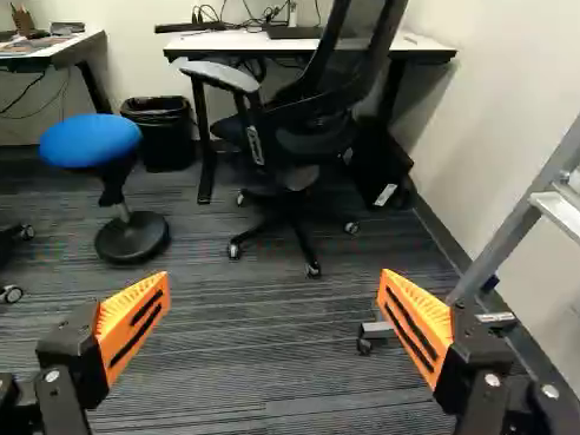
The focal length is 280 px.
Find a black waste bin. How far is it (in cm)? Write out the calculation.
Location: (160, 117)
Edges: (154, 98), (162, 171)
Size in the image = sqrt((162 - 154)^2 + (171 - 98)^2) = 73 px
True size ≈ 43.9 cm
Depth = focal length * true size / size in the image = 280 * 43.9 / 73 = 168.4 cm
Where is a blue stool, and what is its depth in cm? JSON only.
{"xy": [96, 144], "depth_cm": 89.6}
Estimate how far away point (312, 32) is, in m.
1.339
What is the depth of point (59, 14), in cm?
141.5
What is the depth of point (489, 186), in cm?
106.8
